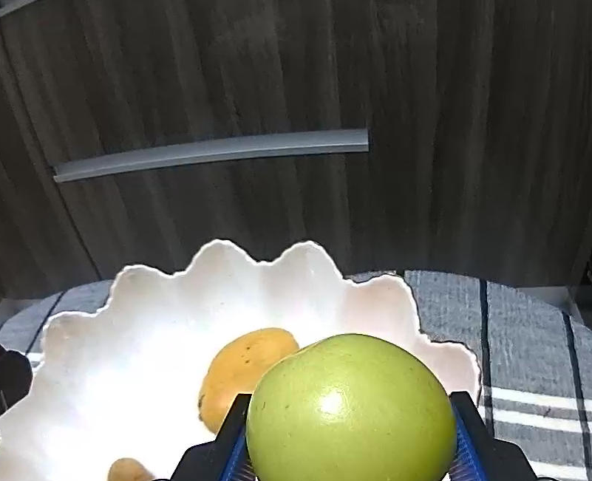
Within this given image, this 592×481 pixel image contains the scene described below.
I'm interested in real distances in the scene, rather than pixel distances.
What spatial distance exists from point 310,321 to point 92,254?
766 millimetres

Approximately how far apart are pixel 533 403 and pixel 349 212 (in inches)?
21.60

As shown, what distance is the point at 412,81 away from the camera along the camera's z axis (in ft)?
1.998

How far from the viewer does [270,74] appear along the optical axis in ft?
2.080

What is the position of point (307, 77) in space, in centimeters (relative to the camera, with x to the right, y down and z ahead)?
(1.3, -23.6, 63.0)

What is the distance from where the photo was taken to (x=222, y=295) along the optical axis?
0.296 metres

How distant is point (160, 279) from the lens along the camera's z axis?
295 mm

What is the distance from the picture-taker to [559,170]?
2.145 feet

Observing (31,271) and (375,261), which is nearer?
(375,261)

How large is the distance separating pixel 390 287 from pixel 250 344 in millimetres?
88

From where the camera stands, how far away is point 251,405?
3.78 inches

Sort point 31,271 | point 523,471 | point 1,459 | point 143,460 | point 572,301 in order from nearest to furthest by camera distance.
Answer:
point 523,471
point 1,459
point 143,460
point 572,301
point 31,271

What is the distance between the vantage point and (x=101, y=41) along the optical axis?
0.617 m

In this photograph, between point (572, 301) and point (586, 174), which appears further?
point (572, 301)

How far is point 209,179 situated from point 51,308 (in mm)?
413

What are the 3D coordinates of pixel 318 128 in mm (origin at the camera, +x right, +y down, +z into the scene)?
(32, -170, 679)

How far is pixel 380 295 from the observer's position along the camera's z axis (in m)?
0.251

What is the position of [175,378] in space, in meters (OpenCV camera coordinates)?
(-0.082, 0.090, 0.287)

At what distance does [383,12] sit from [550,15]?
0.233 meters

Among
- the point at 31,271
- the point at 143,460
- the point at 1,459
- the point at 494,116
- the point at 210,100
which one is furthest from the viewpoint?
the point at 31,271

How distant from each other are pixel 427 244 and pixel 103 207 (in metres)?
0.607

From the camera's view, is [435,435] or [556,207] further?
[556,207]

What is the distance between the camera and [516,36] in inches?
21.09
